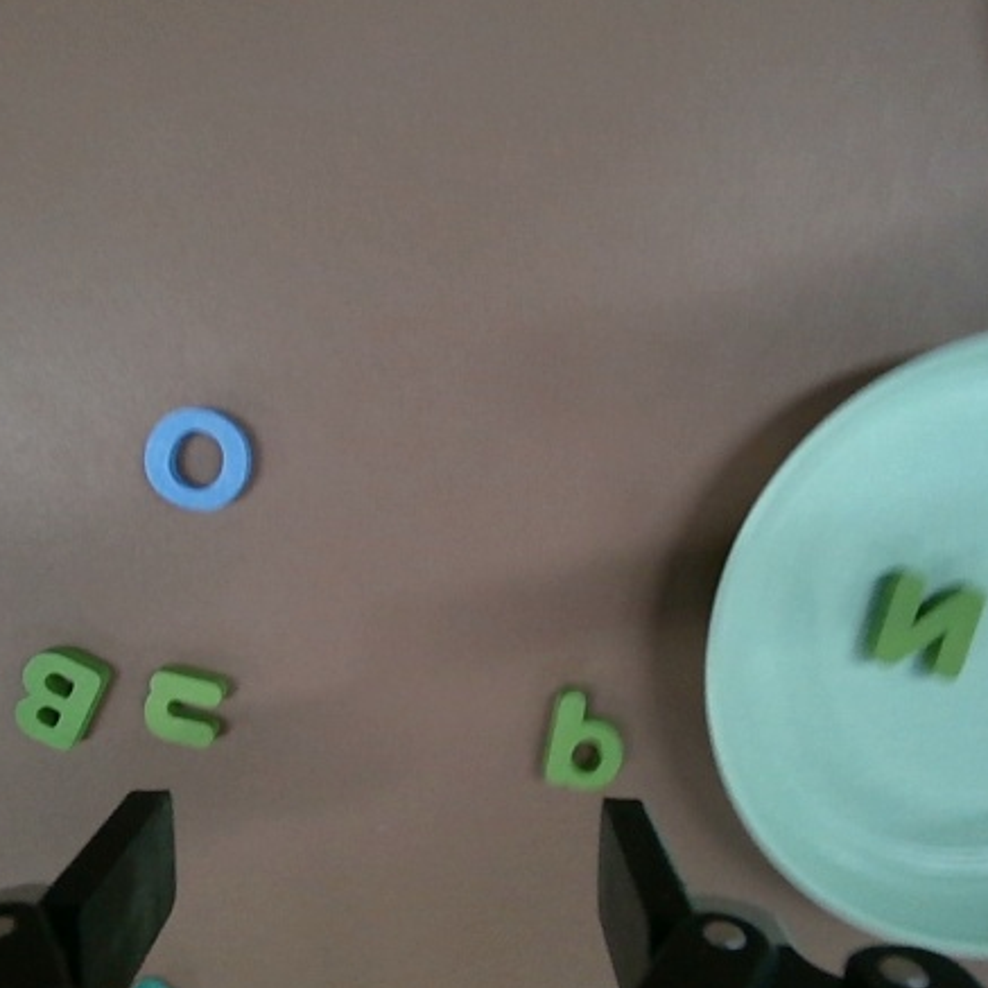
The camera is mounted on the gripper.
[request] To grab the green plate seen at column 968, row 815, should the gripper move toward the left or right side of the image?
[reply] Right.
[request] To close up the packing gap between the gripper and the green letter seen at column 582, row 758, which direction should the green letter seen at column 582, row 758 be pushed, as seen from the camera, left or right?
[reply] Left.
